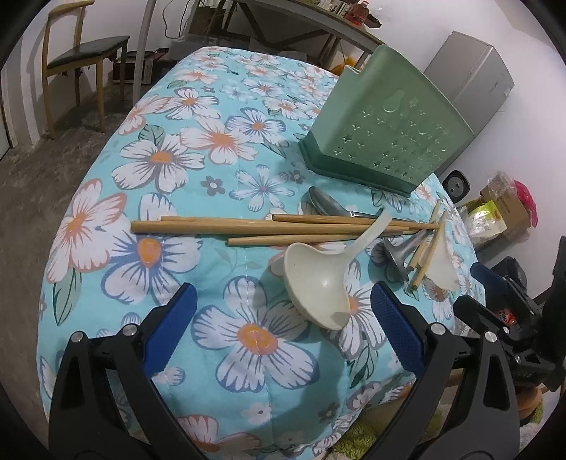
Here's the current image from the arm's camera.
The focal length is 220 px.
Q: distance from camera to the spot at pixel 284,339 (inches)? Answer in a sentence.
A: The distance between the lens and the spot at pixel 284,339 is 4.2 in.
Q: distance from camera to the spot at pixel 166,115 (inches)? Answer in a sentence.
A: The distance between the lens and the spot at pixel 166,115 is 6.5 in.
Q: distance from camera to the spot at pixel 222,317 (inches)? Answer in a sentence.
A: The distance between the lens and the spot at pixel 222,317 is 4.0 in.
Q: distance from camera to the spot at pixel 329,91 (inches)? Answer in a sentence.
A: The distance between the lens and the spot at pixel 329,91 is 16.2 in.
Q: distance from camera to the spot at pixel 414,271 (inches)? Answer in a sentence.
A: The distance between the lens and the spot at pixel 414,271 is 7.2 in.
Q: distance from camera to the spot at pixel 437,148 (inches)? Answer in a sentence.
A: The distance between the lens and the spot at pixel 437,148 is 8.2 in.
Q: Straight-line distance, the spot at pixel 414,271 to the spot at pixel 166,115 (inches)? Answer in a sentence.
A: The real-world distance between the spot at pixel 414,271 and the spot at pixel 166,115 is approximately 11.1 in.
